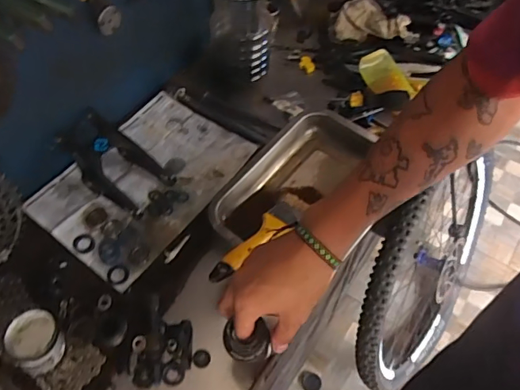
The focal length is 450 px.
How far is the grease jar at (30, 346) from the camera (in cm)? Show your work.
Edges: (33, 308), (33, 376)
Real span ~ 7.7 cm
Span in pixels = 376 - 308 = 68 px
Depth = focal length * real span / span in pixels = 450 * 7.7 / 68 = 51.0 cm
